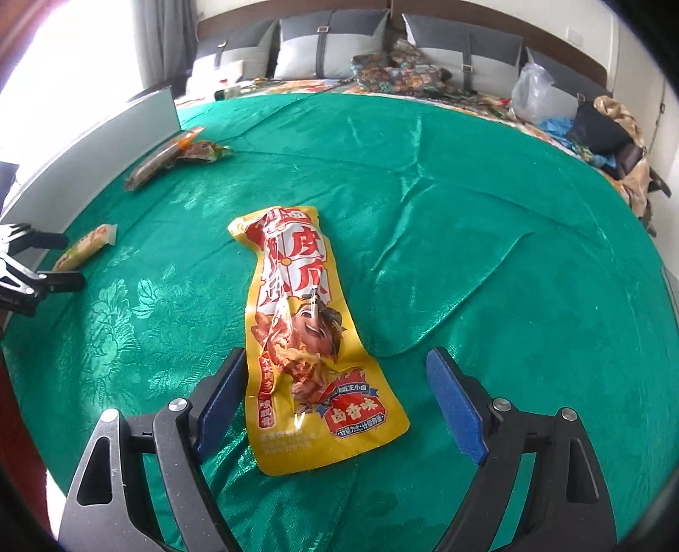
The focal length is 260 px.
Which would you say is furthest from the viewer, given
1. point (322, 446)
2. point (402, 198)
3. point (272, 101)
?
point (272, 101)

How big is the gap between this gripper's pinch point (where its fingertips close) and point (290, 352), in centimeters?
3.5

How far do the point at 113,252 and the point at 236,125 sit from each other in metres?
0.288

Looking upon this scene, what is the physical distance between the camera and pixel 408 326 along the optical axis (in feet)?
0.429

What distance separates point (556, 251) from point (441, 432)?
18.2 cm

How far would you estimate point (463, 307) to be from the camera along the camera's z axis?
0.448ft

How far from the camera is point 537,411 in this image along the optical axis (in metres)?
0.095

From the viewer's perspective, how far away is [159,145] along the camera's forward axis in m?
0.344

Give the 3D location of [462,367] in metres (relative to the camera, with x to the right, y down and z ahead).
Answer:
(0.063, 0.043, 0.115)

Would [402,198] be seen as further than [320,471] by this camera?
Yes

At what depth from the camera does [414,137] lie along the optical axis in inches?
11.45

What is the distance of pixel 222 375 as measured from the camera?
0.279ft

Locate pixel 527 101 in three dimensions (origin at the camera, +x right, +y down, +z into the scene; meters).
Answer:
(0.839, -0.789, 0.709)

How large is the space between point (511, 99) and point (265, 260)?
122.2 centimetres

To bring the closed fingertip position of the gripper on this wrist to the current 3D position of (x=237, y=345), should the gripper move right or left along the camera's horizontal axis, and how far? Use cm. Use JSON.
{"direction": "left", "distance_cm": 5.2}

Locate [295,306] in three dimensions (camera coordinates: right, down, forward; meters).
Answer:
(-0.018, 0.012, 0.115)

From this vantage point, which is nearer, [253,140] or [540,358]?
[540,358]

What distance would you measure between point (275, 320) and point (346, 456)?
2.60 inches

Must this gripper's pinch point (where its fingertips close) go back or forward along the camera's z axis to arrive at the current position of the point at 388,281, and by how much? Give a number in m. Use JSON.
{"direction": "forward", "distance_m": 0.020}

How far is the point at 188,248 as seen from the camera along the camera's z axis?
171mm

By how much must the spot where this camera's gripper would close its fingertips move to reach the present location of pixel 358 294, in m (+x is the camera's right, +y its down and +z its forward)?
(0.011, -0.029, 0.014)

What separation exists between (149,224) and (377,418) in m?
0.238

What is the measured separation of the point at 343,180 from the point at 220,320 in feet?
0.511

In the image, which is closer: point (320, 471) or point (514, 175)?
point (320, 471)

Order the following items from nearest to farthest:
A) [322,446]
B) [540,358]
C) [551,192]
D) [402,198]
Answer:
[322,446], [540,358], [402,198], [551,192]

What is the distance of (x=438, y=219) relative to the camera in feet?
0.603

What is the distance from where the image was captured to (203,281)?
15.1 cm
